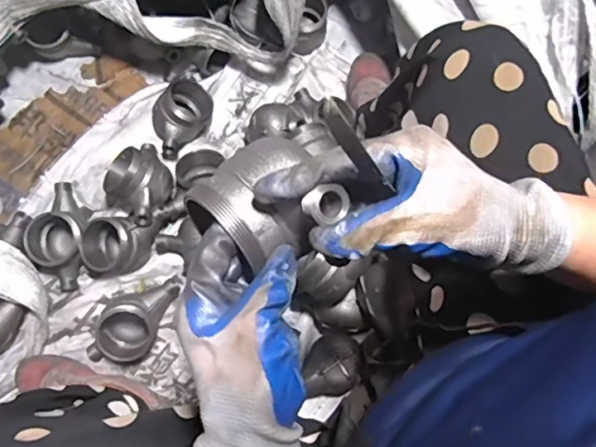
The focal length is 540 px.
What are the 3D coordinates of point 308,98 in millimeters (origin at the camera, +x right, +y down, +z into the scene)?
(17, -204, 873)

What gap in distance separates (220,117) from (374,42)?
0.318 m

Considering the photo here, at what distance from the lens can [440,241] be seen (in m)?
0.292

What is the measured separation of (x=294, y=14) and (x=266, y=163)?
53.1cm

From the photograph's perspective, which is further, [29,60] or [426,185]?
[29,60]

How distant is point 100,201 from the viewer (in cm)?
87.1

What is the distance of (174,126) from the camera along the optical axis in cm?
83.5

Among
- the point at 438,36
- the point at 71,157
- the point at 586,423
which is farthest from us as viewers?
the point at 71,157

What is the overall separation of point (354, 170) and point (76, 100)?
75.3 centimetres

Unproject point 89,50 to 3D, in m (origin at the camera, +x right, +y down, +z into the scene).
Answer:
(-0.362, -0.302, 0.933)

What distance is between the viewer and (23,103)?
0.909 meters

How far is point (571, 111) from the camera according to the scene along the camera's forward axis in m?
0.777

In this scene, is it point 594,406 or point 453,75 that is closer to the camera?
point 594,406

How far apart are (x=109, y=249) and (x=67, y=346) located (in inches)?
6.37

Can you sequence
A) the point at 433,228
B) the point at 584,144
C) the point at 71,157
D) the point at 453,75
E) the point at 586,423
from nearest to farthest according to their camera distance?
the point at 586,423 → the point at 433,228 → the point at 453,75 → the point at 584,144 → the point at 71,157

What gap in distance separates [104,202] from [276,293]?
0.645 meters

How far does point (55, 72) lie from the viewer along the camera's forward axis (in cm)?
94.4

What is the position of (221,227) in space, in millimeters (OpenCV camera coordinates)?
(-46, 2, 320)

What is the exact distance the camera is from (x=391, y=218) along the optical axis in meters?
0.291

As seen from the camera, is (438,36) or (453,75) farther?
(438,36)

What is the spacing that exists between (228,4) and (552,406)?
0.817 m

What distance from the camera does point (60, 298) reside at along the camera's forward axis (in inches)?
32.65

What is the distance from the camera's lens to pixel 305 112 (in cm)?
82.5
